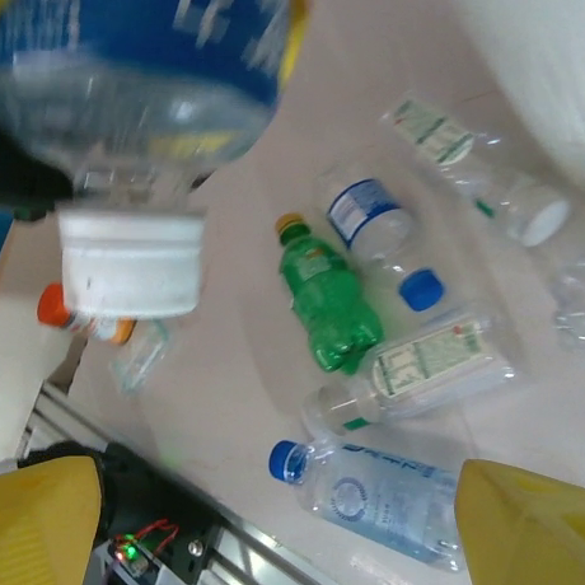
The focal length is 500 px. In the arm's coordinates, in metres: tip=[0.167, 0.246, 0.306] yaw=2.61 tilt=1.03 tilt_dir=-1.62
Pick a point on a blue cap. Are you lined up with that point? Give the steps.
Blue cap: at (421, 289)
Where the gripper would land if it went straight down: (562, 504)
Gap right in the image ~ -0.059 m
Gap up in the image ~ 0.149 m
Image right, in the arm's axes = (cos(yaw), sin(yaw)) = (cos(2.61), sin(2.61)) = (-0.862, 0.507)
Image up, in the arm's axes = (-sin(yaw), cos(yaw)) = (-0.507, -0.862)
Move = gap right * image right + gap up * image up = -0.059 * (-0.862, 0.507) + 0.149 * (-0.507, -0.862) = (-0.025, -0.158) m
New position = tip + move = (0.167, 0.246) + (-0.025, -0.158) = (0.142, 0.088) m
Length of the move = sqrt((-0.025)**2 + (-0.158)**2) = 0.160 m
Lined up (within 0.02 m)? 0.160 >= 0.02, so no
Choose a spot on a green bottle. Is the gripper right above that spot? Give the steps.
Green bottle: at (342, 324)
Where the gripper would land if it went straight down: (562, 504)
Gap right in the image ~ -0.119 m
Gap up in the image ~ 0.131 m
Image right, in the arm's axes = (cos(yaw), sin(yaw)) = (cos(2.61), sin(2.61)) = (-0.862, 0.507)
Image up, in the arm's axes = (-sin(yaw), cos(yaw)) = (-0.507, -0.862)
Move = gap right * image right + gap up * image up = -0.119 * (-0.862, 0.507) + 0.131 * (-0.507, -0.862) = (0.036, -0.173) m
New position = tip + move = (0.167, 0.246) + (0.036, -0.173) = (0.203, 0.073) m
Length of the move = sqrt(0.036**2 + (-0.173)**2) = 0.177 m
Lined up (within 0.02 m)? 0.177 >= 0.02, so no
